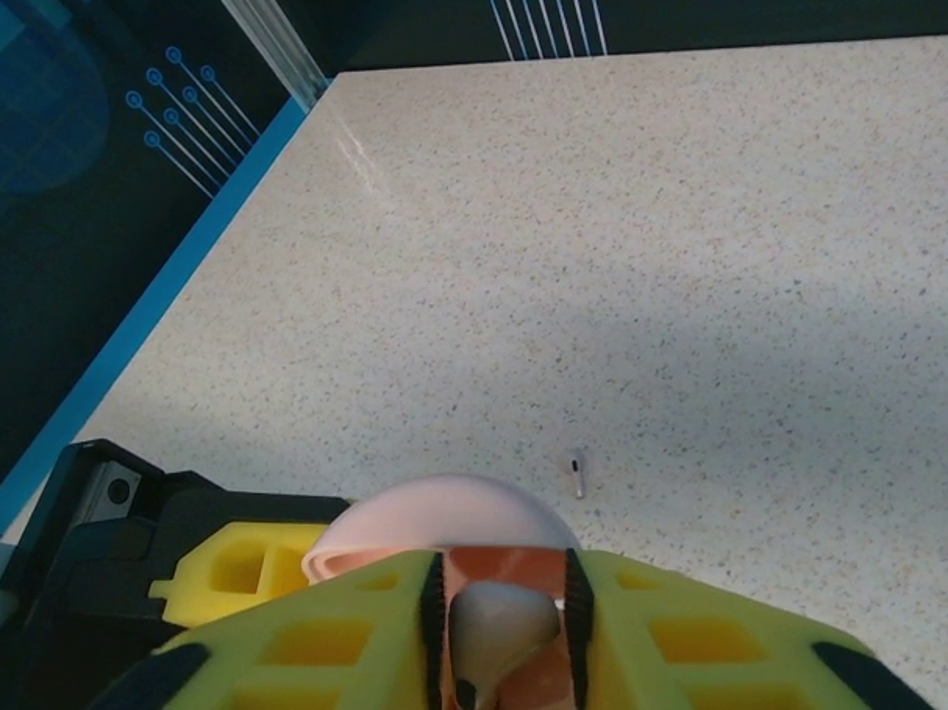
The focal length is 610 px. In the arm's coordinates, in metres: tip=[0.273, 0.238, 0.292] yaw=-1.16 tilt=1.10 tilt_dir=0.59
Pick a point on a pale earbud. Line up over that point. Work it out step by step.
Pale earbud: at (500, 629)
Where the gripper would land: (504, 581)
Offset right in the picture ~ 0.000 m
Offset up in the picture ~ -0.008 m
Picture right, in the arm's axes = (cos(yaw), sin(yaw)) = (cos(-1.16), sin(-1.16)) = (0.399, -0.917)
Picture up, in the arm's axes = (-sin(yaw), cos(yaw)) = (0.917, 0.399)
Move = offset right * picture right + offset up * picture up = 0.000 * (0.399, -0.917) + (-0.008) * (0.917, 0.399) = (-0.007, -0.003) m
Target = tip + move = (0.273, 0.238) + (-0.007, -0.003) = (0.266, 0.235) m
Distance to move = sqrt((-0.007)**2 + (-0.003)**2) = 0.008 m
Lined up before the move (within 0.02 m)? 0.008 < 0.02, so yes
